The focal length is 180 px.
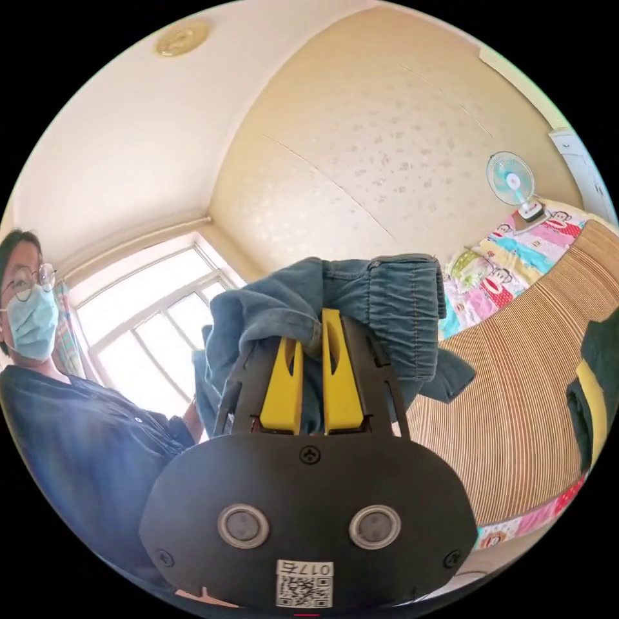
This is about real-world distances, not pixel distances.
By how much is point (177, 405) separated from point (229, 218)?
2295 millimetres

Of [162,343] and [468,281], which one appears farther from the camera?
[162,343]

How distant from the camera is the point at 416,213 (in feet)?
3.908

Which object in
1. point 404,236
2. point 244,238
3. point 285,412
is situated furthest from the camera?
point 244,238

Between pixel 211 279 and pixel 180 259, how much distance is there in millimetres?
568

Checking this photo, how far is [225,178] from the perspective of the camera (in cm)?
180.7

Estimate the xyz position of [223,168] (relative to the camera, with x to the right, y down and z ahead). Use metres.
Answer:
(-1.119, -1.914, 1.737)

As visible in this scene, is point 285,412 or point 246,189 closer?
point 285,412

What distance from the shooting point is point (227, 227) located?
2.201 m

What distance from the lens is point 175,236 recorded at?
1816mm

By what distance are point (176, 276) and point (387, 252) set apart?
2431 mm

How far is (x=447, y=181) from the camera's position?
919mm

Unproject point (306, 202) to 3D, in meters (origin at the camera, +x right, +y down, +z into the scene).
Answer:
(-0.025, -1.128, 1.601)

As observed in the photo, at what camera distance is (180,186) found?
152.6 centimetres

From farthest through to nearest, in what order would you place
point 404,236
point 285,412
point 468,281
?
point 404,236
point 468,281
point 285,412

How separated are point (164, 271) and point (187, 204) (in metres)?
0.970

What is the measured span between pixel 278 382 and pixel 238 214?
2531mm

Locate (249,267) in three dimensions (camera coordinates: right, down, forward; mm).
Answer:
(-788, -630, 2281)

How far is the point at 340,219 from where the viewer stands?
5.072 feet

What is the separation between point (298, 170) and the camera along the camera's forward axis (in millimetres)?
1446

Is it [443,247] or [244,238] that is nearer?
[443,247]

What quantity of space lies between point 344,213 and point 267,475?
179.5 cm

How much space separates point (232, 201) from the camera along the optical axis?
1.955 meters
